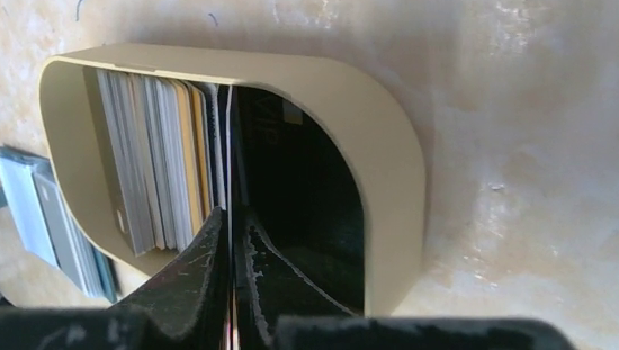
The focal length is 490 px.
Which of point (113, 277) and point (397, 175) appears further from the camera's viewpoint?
point (113, 277)

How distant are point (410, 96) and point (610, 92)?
52mm

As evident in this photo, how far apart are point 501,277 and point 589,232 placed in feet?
0.102

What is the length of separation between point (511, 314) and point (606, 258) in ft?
0.119

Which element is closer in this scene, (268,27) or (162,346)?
(162,346)

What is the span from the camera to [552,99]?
13.6cm

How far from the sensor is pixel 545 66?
13.4 centimetres

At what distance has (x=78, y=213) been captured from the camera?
0.247 m

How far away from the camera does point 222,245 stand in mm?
108

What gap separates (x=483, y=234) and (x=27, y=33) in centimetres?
30.1

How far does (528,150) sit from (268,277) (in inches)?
3.57

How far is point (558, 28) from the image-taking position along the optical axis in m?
0.129

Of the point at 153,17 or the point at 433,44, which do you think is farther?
the point at 153,17

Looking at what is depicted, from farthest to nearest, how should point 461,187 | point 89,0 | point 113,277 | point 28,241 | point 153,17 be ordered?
point 28,241, point 113,277, point 89,0, point 153,17, point 461,187

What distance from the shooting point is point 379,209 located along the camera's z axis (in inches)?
5.44

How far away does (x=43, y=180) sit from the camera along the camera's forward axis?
0.334 meters

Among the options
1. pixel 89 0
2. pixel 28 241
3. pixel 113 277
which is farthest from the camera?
pixel 28 241

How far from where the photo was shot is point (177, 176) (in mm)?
201

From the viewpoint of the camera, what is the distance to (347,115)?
0.138 m

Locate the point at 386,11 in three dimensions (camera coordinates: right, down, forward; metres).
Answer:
(0.023, -0.051, 0.152)

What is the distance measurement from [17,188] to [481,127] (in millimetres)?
379

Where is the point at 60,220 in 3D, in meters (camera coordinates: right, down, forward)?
(-0.180, 0.033, 0.334)

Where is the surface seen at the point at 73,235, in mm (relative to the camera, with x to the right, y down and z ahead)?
(-167, 43, 329)
